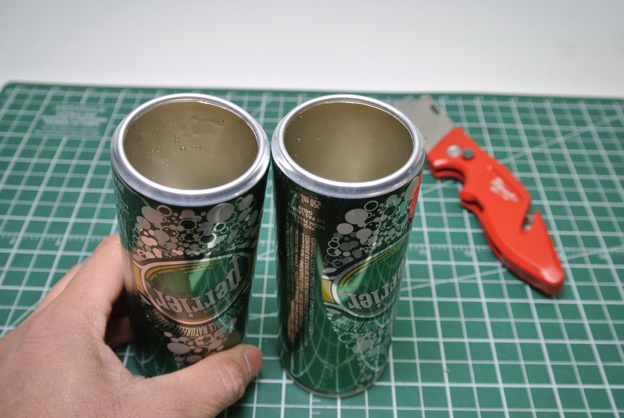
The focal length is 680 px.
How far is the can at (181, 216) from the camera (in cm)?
28.0
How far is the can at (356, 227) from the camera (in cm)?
28.4
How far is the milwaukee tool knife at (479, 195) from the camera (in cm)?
41.1
